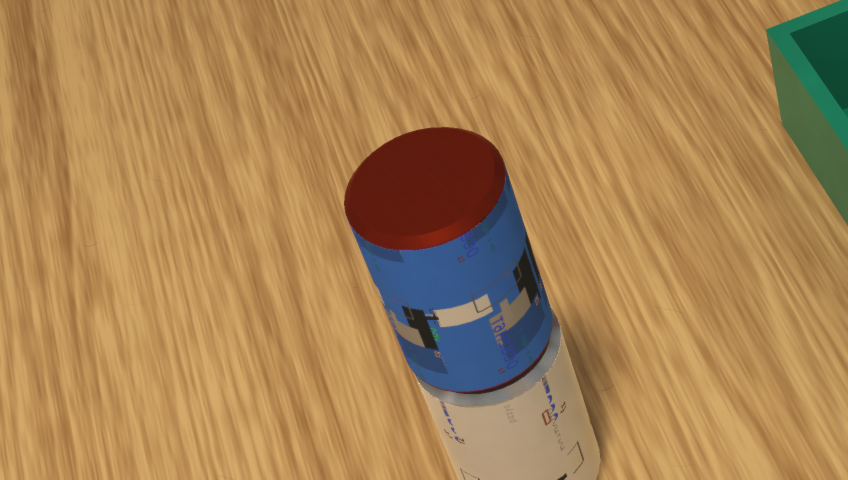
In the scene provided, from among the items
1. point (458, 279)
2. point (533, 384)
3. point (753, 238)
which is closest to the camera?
point (458, 279)

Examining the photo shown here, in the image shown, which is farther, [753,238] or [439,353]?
[753,238]

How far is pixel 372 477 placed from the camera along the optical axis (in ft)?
3.38

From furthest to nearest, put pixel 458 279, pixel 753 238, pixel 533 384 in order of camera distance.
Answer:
pixel 753 238 → pixel 533 384 → pixel 458 279

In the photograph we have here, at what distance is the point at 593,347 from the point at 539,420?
13.6cm

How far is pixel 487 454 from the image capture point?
93.5 cm

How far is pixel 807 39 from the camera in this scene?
3.527ft

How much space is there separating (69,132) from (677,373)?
47.9 cm

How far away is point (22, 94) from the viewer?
52.43 inches

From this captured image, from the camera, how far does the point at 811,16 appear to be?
42.23 inches

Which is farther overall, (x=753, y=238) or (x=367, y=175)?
(x=753, y=238)

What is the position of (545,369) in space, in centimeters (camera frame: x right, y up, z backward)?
(5.7, -6.1, -91.0)

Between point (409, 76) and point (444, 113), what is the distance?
47 mm

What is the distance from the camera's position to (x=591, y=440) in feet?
3.20

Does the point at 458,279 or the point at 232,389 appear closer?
the point at 458,279

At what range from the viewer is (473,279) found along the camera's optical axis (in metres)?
0.85

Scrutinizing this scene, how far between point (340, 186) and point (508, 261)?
344 mm

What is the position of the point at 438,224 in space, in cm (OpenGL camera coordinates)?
(0.6, 0.7, -83.1)

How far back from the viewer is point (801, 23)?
107.1cm

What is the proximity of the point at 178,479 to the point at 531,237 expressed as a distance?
245 mm

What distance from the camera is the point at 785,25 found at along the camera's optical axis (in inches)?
42.25

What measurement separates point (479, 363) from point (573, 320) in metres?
0.19

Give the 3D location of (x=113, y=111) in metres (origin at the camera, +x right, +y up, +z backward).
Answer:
(-0.208, 0.086, -1.294)
